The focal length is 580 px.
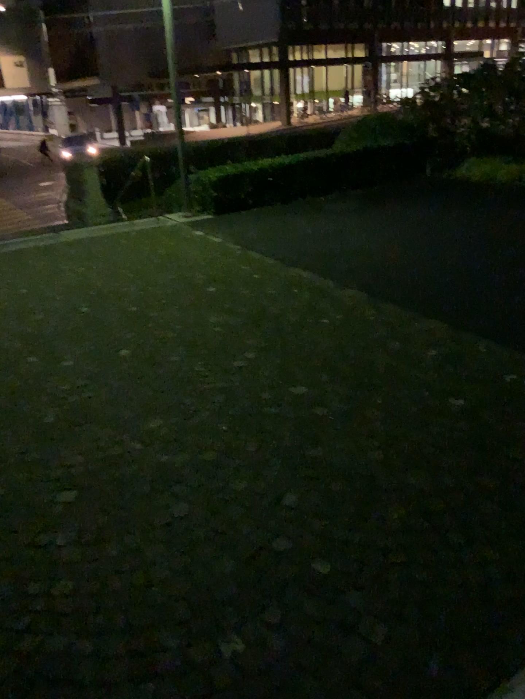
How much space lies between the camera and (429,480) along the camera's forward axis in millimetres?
2764

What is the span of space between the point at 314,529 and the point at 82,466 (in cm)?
131

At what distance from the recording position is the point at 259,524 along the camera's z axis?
8.47 feet

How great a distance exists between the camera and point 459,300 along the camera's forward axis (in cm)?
491

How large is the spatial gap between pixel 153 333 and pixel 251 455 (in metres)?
1.99

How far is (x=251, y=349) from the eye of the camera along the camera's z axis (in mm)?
4328

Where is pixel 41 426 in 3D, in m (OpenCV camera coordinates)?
(-1.33, 0.51, 3.51)

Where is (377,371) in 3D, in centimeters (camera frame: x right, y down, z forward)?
(77, 20, 386)

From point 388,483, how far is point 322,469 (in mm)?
333

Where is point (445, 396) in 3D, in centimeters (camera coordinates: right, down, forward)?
(111, 32, 350)

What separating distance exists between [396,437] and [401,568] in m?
0.94

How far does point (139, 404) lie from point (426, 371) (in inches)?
73.5

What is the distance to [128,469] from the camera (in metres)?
3.04

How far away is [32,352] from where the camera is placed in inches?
180

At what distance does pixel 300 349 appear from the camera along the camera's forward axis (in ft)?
14.0

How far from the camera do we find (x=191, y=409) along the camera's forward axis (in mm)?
3596

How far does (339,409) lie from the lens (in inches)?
136
